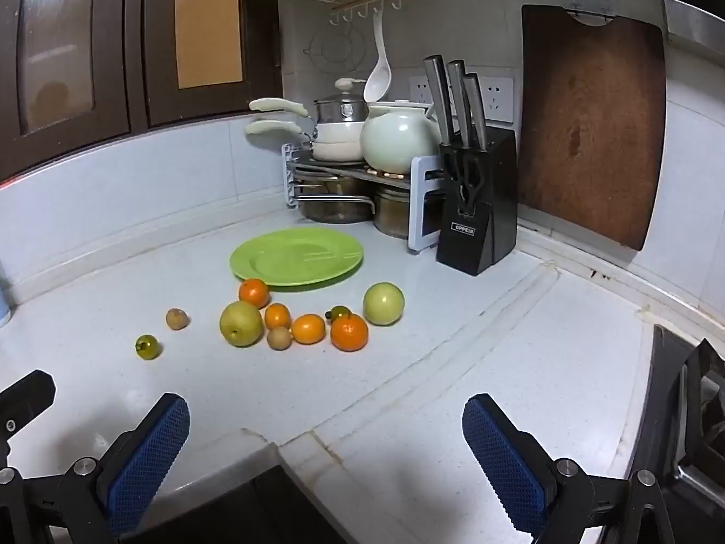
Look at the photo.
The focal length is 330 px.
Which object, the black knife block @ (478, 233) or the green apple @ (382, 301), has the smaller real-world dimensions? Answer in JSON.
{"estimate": "green apple"}
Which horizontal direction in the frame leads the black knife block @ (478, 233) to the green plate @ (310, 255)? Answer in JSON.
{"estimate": "left"}
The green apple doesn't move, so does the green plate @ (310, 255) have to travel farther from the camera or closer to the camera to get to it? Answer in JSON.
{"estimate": "closer"}
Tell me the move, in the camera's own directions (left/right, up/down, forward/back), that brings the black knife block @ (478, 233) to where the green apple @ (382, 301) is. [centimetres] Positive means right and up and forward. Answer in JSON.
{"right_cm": -17, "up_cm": -10, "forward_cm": -9}
